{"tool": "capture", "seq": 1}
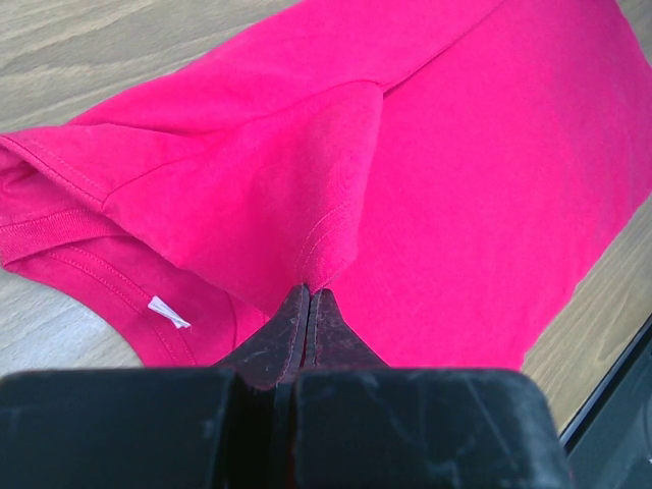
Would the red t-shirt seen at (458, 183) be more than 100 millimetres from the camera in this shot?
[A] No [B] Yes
B
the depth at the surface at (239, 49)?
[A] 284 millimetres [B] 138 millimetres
A
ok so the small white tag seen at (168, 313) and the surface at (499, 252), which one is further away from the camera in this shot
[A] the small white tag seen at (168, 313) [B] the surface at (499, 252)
B
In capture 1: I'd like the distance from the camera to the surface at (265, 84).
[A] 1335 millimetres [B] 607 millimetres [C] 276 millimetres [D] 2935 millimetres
C
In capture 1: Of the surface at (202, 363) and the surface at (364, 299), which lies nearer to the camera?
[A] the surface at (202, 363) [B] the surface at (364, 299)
A
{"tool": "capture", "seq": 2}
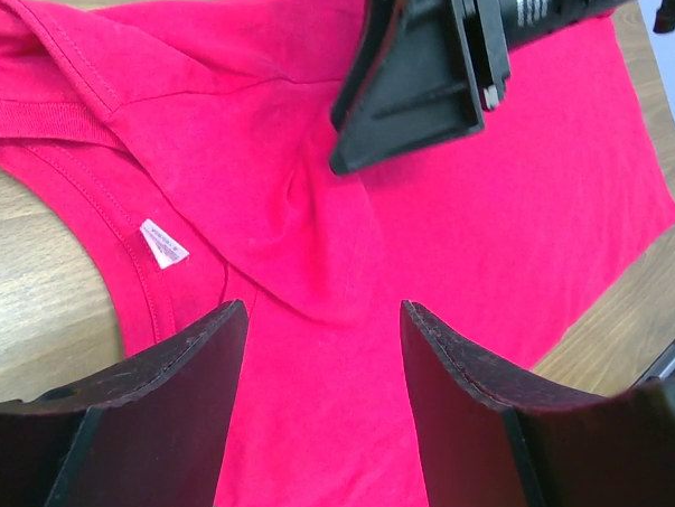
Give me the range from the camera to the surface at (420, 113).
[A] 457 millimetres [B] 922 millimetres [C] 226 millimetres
C
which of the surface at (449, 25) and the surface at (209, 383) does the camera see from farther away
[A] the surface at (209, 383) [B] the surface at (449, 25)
B
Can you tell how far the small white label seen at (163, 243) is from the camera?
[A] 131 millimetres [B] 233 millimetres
B
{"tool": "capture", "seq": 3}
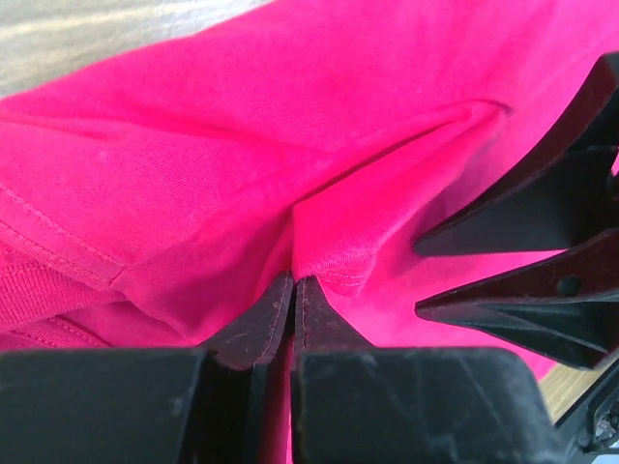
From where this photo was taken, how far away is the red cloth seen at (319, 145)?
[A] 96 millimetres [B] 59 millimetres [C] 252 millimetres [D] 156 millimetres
D
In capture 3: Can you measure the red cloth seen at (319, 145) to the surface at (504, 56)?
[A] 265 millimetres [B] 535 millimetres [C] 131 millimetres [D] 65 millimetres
C
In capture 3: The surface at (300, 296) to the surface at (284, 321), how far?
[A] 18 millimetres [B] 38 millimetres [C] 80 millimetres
A
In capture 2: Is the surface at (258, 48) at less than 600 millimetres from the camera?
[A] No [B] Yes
B
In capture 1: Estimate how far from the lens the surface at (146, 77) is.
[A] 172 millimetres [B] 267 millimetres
B
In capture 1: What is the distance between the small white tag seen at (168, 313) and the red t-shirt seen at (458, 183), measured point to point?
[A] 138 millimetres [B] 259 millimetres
B
